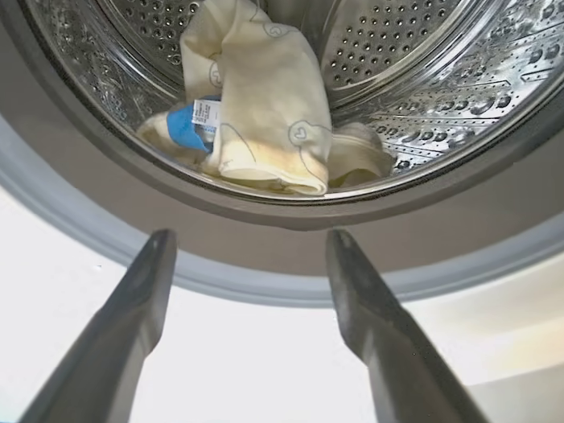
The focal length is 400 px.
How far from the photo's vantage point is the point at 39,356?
229mm

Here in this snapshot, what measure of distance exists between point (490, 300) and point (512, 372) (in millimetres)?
60

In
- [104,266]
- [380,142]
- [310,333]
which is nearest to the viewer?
[104,266]

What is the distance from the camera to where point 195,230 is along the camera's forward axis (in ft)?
0.70

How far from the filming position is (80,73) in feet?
0.71

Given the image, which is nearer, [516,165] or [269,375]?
[516,165]

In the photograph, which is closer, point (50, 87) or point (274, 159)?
point (50, 87)

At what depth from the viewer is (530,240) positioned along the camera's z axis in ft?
0.58

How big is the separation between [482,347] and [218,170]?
0.595 feet

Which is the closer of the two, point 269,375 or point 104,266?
point 104,266

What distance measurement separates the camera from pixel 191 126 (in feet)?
0.78

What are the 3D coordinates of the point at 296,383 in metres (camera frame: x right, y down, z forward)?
(0.009, 0.109, 0.256)

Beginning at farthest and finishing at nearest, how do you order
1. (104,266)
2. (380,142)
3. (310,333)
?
(380,142) → (310,333) → (104,266)

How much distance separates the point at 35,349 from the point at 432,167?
25.7 centimetres

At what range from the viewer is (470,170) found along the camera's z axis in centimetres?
21.6

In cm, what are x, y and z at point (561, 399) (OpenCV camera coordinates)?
(17.1, 11.5, 25.4)

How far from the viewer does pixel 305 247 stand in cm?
22.2

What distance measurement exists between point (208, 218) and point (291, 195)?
56 mm

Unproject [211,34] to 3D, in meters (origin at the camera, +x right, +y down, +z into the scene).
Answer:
(-0.052, -0.130, 0.278)

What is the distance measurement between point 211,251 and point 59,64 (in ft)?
0.42

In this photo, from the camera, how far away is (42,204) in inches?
6.25

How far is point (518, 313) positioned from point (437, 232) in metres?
0.06

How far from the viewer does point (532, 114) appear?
200 millimetres
